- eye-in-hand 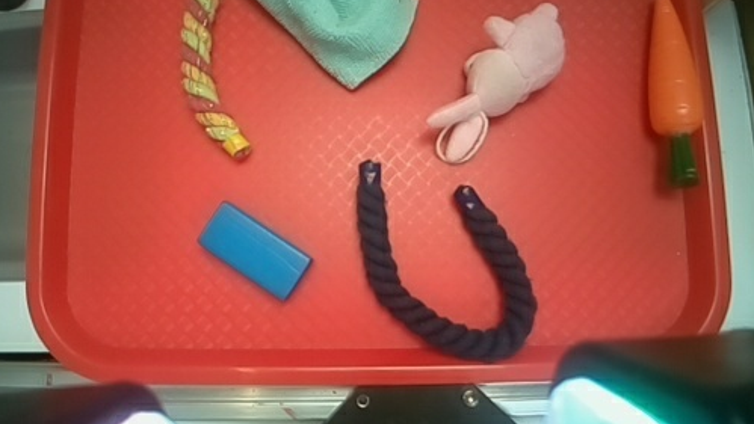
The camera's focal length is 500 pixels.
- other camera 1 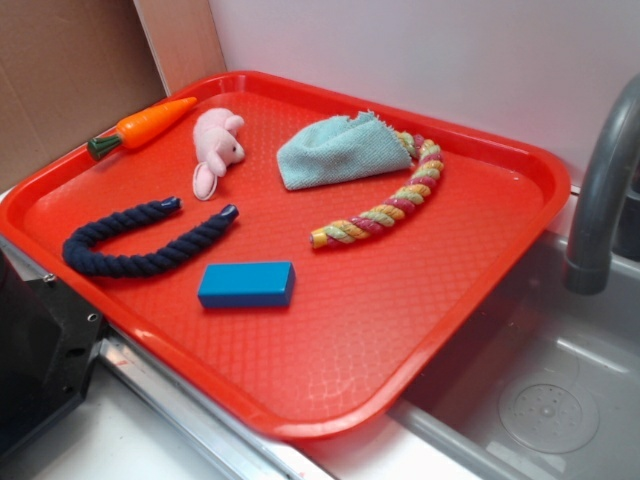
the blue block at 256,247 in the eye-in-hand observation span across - 28 mm
